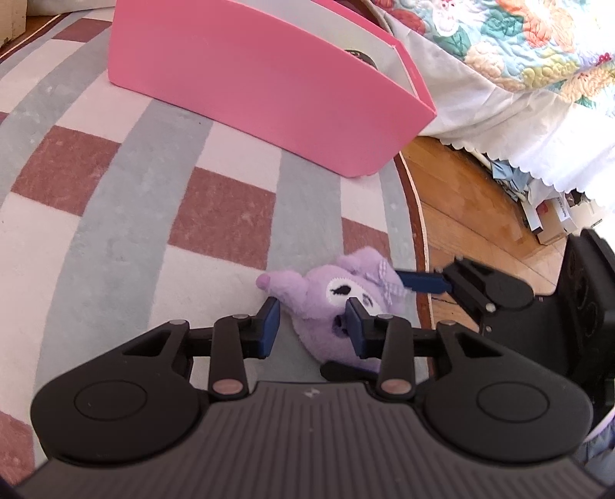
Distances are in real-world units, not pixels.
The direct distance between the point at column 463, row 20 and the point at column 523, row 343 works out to 41.9 cm.
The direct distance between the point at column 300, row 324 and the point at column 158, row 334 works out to 10.1 cm.
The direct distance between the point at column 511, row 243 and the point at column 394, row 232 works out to 39.8 cm.
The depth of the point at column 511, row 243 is 49.5 cm.
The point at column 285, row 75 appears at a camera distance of 19.2 cm.
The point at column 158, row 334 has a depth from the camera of 8.2 cm.
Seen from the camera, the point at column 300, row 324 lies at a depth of 17.0 cm.
